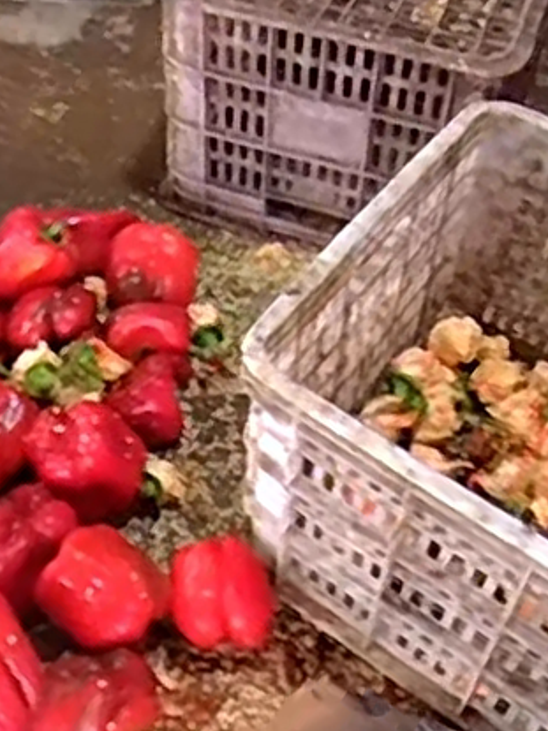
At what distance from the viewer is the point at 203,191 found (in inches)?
43.27

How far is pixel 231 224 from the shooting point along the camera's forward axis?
1113 mm

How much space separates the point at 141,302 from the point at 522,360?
0.358 metres

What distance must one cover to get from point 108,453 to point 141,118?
1.717ft

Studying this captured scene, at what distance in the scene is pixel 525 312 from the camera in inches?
37.70

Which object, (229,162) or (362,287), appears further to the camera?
(229,162)

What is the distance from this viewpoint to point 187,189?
1.108 m

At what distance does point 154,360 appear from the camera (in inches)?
36.04

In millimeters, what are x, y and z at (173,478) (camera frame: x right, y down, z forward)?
(-85, 94, 892)

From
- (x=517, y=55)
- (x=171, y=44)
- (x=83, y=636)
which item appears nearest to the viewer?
(x=83, y=636)

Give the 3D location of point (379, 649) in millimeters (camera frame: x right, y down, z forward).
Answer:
(78, 208, 801)

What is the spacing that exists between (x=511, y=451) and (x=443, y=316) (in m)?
0.154

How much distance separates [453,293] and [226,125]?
277mm

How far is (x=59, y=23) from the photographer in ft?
4.352

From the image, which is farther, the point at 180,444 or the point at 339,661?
the point at 180,444

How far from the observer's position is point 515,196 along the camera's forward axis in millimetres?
864

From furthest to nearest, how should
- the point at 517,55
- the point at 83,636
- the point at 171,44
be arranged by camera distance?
the point at 171,44, the point at 517,55, the point at 83,636

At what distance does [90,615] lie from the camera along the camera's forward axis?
755 millimetres

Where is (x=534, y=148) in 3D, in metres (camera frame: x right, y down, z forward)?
(0.207, -0.172, 0.819)

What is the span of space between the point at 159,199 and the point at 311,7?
0.304 meters

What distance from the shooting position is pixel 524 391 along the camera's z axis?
3.042ft

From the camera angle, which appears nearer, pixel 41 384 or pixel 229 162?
pixel 41 384

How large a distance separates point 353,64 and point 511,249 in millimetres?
215
